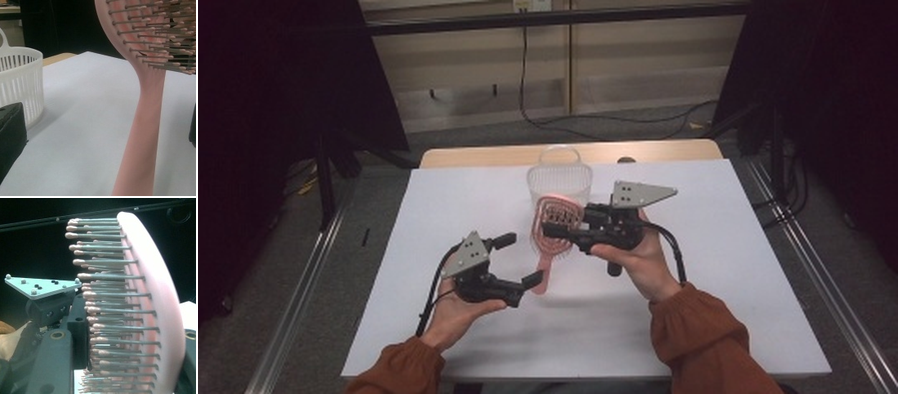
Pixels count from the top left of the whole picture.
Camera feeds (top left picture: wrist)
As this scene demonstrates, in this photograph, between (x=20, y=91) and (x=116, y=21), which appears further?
(x=20, y=91)

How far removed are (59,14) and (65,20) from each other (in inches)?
3.37

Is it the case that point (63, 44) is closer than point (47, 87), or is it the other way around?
point (47, 87)

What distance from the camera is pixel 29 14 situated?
1.226 meters

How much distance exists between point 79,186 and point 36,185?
45 millimetres

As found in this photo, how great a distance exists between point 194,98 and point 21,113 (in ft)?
1.253

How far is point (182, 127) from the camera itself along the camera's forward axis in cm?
29.0

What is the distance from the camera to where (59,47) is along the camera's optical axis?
145.4 centimetres

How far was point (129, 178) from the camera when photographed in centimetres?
11.4

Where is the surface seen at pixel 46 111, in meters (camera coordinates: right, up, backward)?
(-0.087, -0.023, -0.297)

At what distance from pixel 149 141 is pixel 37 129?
0.623 feet

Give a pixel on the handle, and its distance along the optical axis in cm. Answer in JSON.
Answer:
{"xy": [143, 135], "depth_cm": 11.0}

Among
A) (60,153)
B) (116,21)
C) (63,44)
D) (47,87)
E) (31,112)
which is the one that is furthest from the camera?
(63,44)

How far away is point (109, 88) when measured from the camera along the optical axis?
1.285 ft

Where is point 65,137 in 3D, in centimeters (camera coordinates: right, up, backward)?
(-4.7, -5.5, -24.6)

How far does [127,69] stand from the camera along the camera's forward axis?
1.658ft

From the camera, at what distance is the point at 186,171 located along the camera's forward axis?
0.700 feet

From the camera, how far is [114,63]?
544 mm
